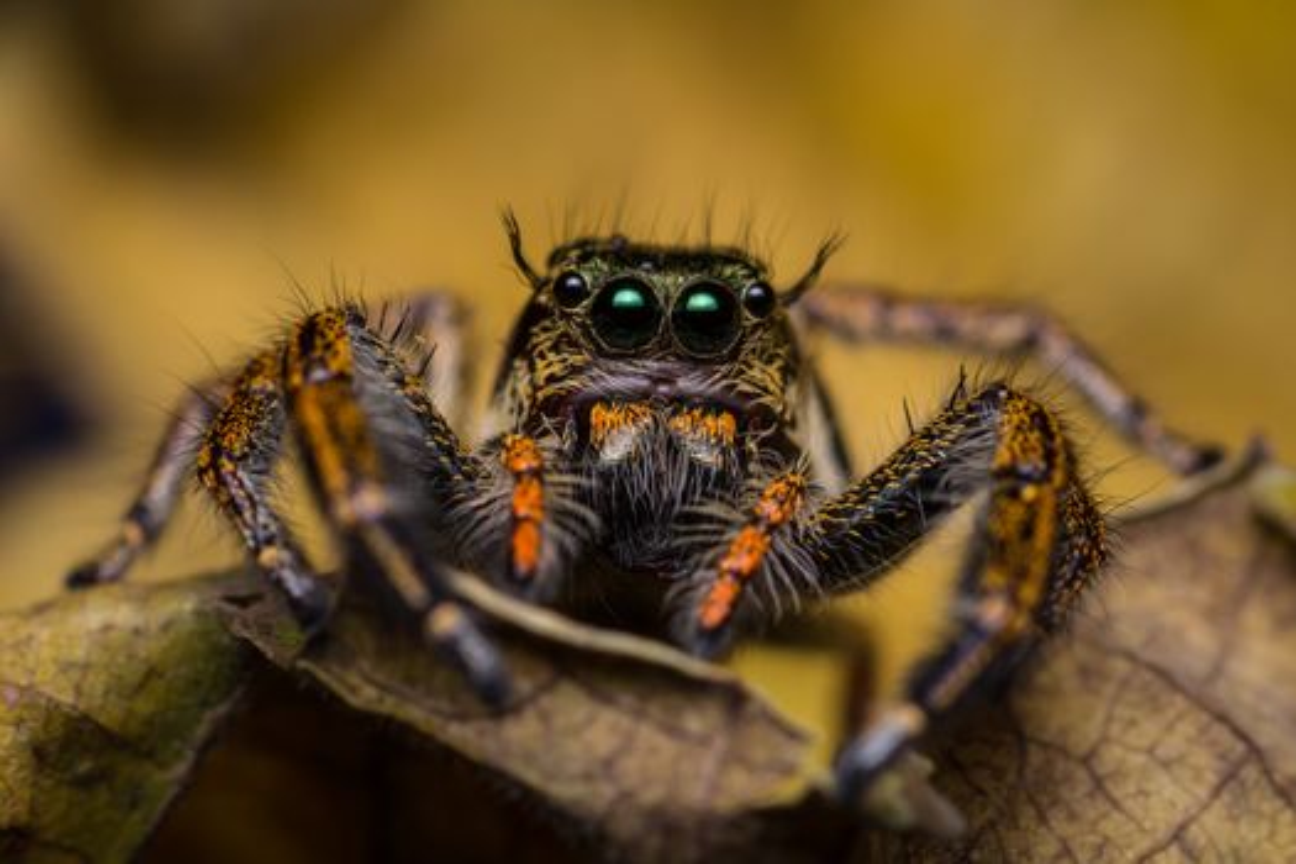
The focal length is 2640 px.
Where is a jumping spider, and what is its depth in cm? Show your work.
Pixel: (652, 462)
Endpoints: (169, 433), (1205, 462)
Apparent size = √((1205 - 169)² + (462 - 433)²) = 1036 px
Physical size ≈ 1.3 cm
Depth = focal length × physical size / apparent size = 2640 × 1.3 / 1036 = 3.3 cm
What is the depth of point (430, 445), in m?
0.033
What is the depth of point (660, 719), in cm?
2.8
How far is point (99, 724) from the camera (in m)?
0.030
